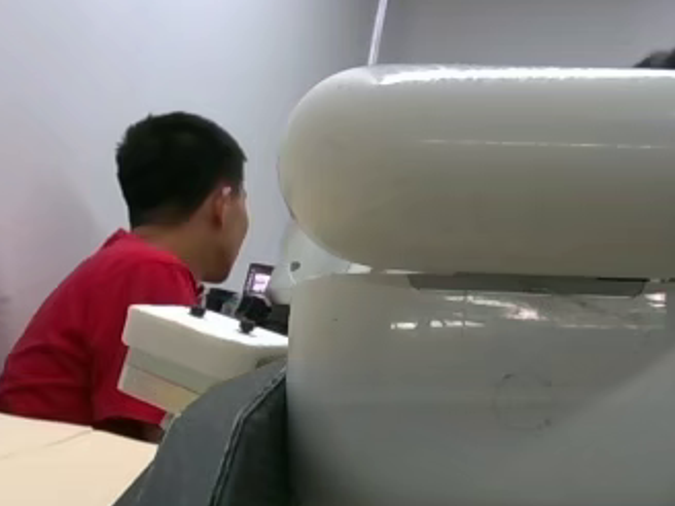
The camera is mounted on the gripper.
How far would I have to move to get from the surface at 573,416 to the surface at 147,274 in a straight line? Roughly is fine. Answer: 1.03 meters
How far would I have to move to get from the surface at 112,264 to the surface at 422,432 in a straight line? Roughly is fine. Answer: 1.04 meters
How far would I have to move to get from the surface at 486,428 to the surface at 657,301 in a straight line? Roughly is fine. Answer: 0.02 meters
What's the z-distance of the surface at 147,274 from the camera? Roughly is fine. Answer: 1.07 meters
Determine whether the surface at 112,264 is positioned farther from the camera than the surface at 657,301. Answer: yes
Estimate depth: the surface at 422,432. Roughly is fine. Answer: 0.08 meters
How far does the camera sit from the surface at 536,212? Roughly is fine. Answer: 0.08 meters
Work out how far the surface at 573,416 is from the camera's viewpoint. Roughly is fine. Answer: 0.08 meters
